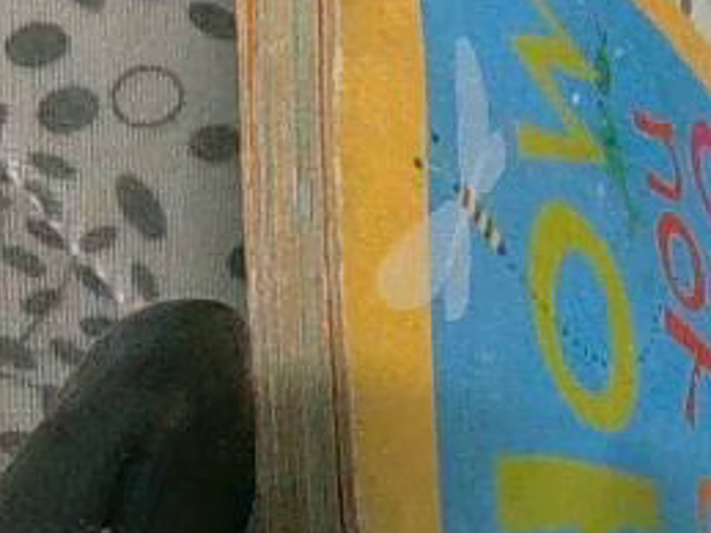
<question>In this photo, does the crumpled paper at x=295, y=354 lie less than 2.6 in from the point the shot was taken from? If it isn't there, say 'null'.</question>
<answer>null</answer>
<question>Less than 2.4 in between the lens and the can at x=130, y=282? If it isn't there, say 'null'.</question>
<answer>null</answer>
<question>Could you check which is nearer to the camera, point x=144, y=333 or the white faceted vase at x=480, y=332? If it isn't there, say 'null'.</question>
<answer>null</answer>
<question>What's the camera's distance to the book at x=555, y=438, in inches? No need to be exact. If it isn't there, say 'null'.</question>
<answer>roughly 5 in</answer>
